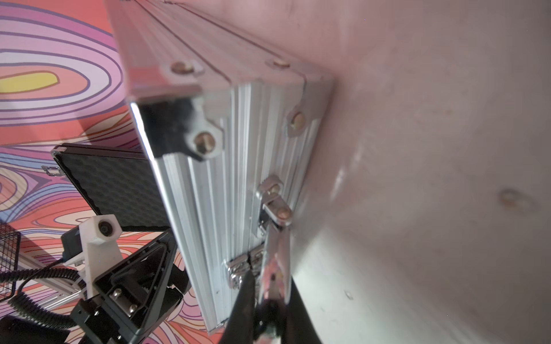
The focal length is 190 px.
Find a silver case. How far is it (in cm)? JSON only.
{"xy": [247, 95], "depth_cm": 5.8}
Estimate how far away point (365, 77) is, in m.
0.066
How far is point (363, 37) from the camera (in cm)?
6.4
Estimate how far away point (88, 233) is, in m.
0.230
